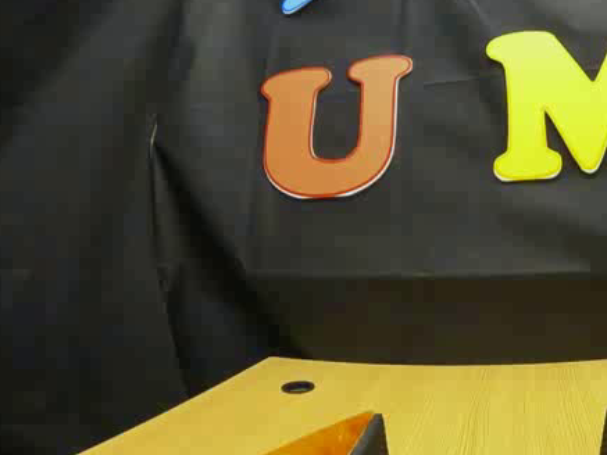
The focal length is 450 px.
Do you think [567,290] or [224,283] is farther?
[224,283]

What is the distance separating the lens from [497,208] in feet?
2.093

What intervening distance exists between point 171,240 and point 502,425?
2.216ft

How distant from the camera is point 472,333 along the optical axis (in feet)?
2.153

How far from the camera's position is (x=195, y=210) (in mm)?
842

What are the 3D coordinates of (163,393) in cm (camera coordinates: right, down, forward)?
(-31.0, 35.0, 80.4)

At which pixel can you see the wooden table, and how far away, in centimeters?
(585, 391), 46.5 centimeters

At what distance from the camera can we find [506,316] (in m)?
0.630

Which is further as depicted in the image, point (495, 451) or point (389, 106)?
point (389, 106)

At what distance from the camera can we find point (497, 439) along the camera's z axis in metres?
0.403

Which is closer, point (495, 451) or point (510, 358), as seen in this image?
point (495, 451)

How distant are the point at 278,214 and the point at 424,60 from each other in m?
0.396

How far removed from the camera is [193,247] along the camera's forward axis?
853 millimetres

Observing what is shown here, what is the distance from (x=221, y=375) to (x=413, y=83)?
70.7 centimetres

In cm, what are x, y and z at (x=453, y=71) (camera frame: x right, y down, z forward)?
(23.6, -30.6, 68.5)

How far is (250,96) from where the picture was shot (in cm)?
84.1

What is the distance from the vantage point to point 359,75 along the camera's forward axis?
756 mm

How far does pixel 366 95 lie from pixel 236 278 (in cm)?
43.6
